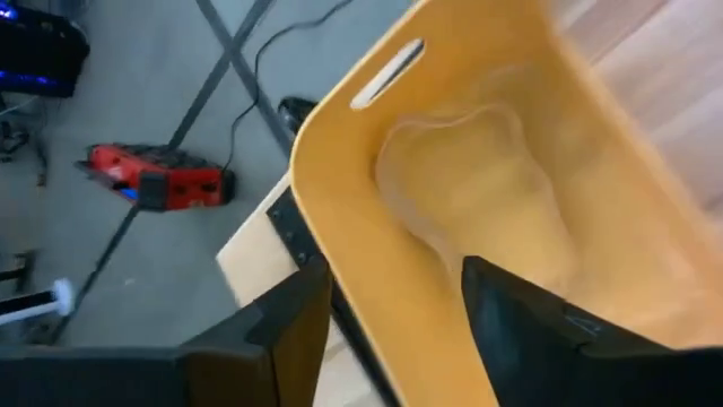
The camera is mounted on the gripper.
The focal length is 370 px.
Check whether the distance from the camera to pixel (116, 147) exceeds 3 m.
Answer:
Nope.
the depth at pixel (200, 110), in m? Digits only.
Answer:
1.70
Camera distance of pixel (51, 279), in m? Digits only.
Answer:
3.01
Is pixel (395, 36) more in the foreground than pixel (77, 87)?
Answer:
Yep.
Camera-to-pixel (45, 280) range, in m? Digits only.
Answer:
3.10
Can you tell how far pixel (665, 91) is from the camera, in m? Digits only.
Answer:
0.17
